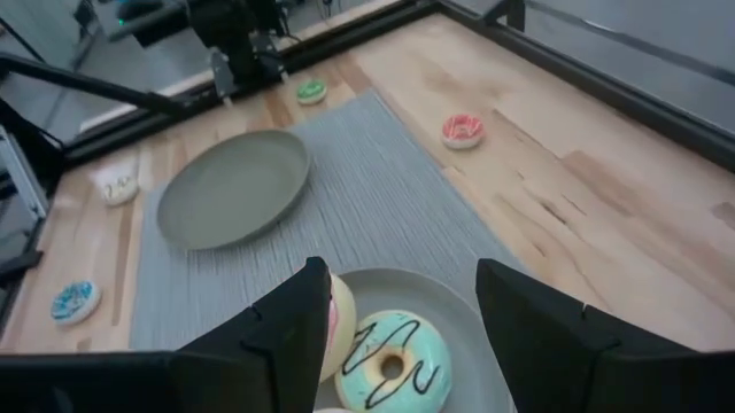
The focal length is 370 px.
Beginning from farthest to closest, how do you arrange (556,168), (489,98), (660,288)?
(489,98) > (556,168) > (660,288)

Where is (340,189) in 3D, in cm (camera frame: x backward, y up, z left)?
(-43.0, 2.2, 3.2)

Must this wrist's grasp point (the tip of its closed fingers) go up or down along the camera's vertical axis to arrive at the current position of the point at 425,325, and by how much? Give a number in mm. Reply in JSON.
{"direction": "down", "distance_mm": 65}

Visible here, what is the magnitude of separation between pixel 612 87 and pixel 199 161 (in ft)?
1.67

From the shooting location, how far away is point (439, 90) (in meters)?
0.52

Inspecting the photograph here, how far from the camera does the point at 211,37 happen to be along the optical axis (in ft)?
1.93

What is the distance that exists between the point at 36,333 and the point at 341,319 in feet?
1.23

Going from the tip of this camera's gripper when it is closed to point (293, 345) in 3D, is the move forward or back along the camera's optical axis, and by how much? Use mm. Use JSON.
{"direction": "back", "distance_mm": 39}

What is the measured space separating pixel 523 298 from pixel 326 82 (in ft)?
1.92

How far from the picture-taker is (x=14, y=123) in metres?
0.56

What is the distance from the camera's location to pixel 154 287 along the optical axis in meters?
0.40

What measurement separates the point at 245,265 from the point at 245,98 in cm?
36.6

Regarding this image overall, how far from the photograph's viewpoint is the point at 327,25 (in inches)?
28.45

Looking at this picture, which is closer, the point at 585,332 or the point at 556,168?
the point at 585,332

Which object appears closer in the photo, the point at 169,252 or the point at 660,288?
the point at 660,288

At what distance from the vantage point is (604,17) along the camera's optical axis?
209.3 cm

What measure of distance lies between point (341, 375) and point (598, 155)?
12.78 inches

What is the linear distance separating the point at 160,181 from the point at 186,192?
100 millimetres

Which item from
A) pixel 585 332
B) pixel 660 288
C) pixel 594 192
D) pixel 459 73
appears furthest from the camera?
pixel 459 73

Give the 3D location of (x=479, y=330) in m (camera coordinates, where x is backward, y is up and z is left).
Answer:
(-0.280, -0.092, -0.084)

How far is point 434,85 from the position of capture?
0.53 metres

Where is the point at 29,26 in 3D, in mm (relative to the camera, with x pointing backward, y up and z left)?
(-3350, 1650, 3075)

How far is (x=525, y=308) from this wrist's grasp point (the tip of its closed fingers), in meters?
0.04

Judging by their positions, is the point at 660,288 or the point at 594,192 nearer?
the point at 660,288

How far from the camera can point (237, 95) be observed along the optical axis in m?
0.64

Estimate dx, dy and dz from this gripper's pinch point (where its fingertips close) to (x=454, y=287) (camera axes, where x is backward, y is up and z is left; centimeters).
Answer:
(-20.7, -4.8, -6.2)

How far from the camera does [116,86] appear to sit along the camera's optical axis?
0.58 metres
